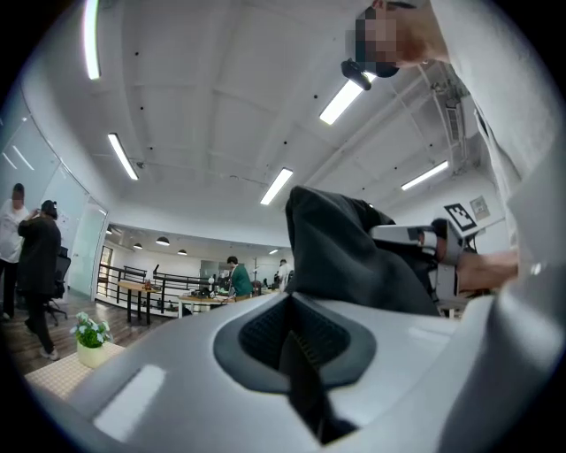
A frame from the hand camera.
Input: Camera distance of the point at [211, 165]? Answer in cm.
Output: around 288 centimetres
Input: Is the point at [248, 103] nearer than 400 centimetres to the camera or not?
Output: yes
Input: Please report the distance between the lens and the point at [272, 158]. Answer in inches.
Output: around 110 inches
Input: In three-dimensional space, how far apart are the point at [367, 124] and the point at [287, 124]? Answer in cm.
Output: around 143 centimetres
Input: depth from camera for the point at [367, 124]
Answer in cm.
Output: around 178 centimetres
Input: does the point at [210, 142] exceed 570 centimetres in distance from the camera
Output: no
